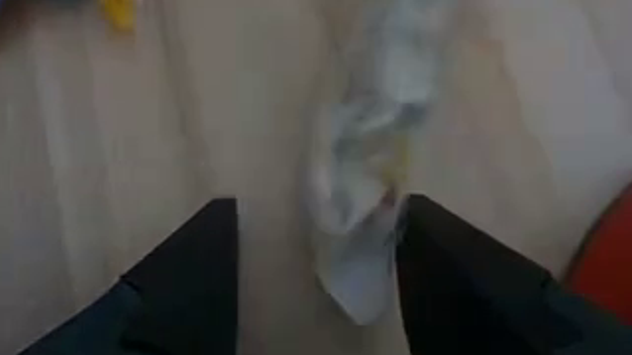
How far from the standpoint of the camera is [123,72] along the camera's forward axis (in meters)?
0.11

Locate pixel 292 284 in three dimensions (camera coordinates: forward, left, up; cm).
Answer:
(11.2, 0.4, -1.8)

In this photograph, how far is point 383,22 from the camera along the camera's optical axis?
5.01 inches

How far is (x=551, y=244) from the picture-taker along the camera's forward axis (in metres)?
0.13

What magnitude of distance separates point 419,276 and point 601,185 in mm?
59

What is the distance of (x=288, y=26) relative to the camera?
0.403 feet

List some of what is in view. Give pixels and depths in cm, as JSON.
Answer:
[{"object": "pale crumpled wrapper", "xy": [381, 112], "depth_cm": 12.0}]

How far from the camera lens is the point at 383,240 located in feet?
0.38

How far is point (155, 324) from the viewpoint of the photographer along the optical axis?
0.214 feet

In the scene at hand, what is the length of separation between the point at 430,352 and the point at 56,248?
0.06m

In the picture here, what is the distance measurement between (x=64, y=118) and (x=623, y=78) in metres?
0.11

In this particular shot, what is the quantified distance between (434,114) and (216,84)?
0.04m

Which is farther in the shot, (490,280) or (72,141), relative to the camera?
(72,141)

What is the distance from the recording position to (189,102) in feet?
0.37

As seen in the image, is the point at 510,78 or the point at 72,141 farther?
the point at 510,78

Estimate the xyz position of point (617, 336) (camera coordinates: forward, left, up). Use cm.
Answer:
(6.6, -2.8, -1.5)

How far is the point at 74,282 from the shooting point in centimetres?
10.2

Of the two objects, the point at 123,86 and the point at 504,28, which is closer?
the point at 123,86
